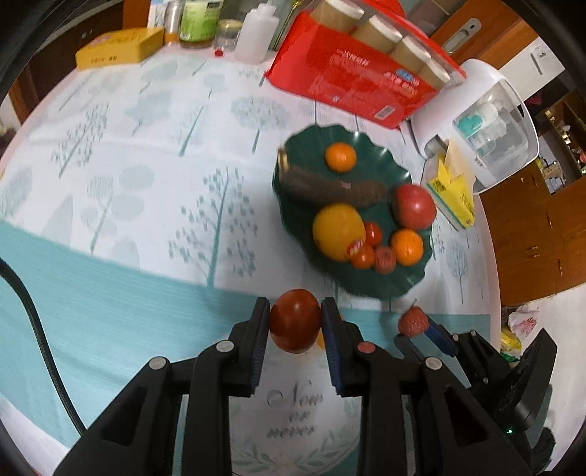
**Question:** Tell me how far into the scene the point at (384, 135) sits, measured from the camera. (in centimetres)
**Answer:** 38.0 cm

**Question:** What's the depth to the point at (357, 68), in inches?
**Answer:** 9.8 in

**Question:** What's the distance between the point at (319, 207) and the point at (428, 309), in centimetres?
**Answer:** 22.6 cm

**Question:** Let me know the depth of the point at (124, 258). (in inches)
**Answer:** 6.5 in

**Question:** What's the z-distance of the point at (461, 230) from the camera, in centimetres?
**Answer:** 39.1 cm

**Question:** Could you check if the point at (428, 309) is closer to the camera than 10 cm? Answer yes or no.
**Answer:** no

